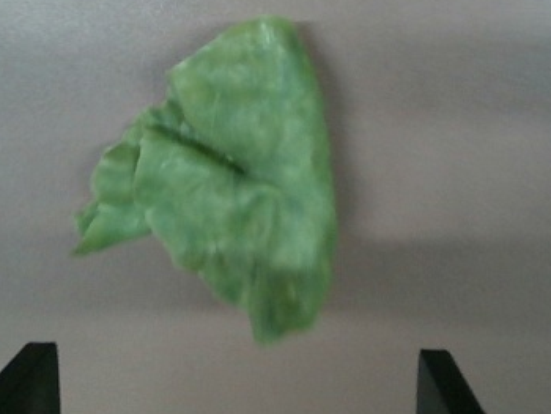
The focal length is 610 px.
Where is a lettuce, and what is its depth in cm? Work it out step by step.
Location: (224, 175)
Endpoints: (191, 273), (301, 41)
Size in the image = √((301 - 191)² + (273 - 41)²) = 257 px
Physical size ≈ 9.8 cm
Distance = focal length × physical size / size in the image = 610 × 9.8 / 257 = 23.3 cm
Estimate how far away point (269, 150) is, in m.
0.217
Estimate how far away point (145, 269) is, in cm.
25.4
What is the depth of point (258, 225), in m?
0.225
